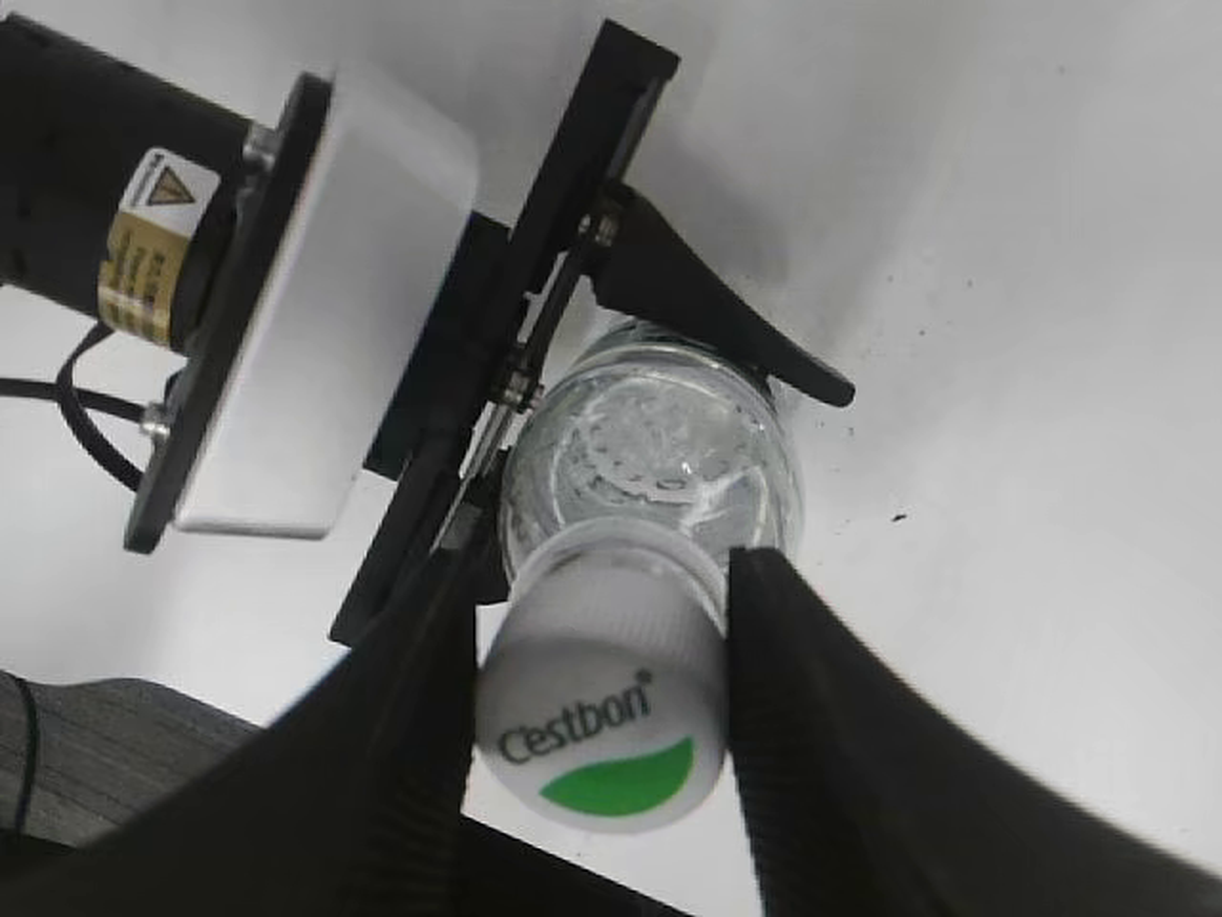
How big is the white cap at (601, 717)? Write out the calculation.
Real span ≈ 3.8 cm
Opposite edges: (601, 520), (601, 830)
Apparent span = 830 − 520 = 310 px
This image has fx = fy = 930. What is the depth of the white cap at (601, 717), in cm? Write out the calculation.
Distance = focal length × real span ÷ apparent span = 930 × 3.8 ÷ 310 = 11.4 cm
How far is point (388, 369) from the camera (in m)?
0.137
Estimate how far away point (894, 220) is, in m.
0.258
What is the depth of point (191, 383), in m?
0.135
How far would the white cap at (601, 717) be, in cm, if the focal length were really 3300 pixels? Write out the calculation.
Distance = focal length × real span ÷ apparent span = 3300 × 3.8 ÷ 310 = 40.5 cm
